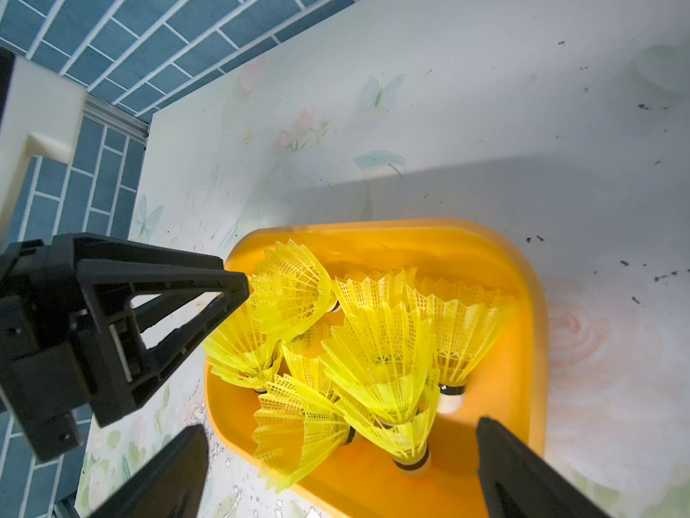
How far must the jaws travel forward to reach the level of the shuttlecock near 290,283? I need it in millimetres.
The shuttlecock near 290,283: 132 millimetres.

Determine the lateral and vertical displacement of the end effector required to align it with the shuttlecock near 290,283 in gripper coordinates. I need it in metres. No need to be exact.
Move 0.03 metres to the left and 0.02 metres down.

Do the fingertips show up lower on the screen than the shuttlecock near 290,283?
Yes.

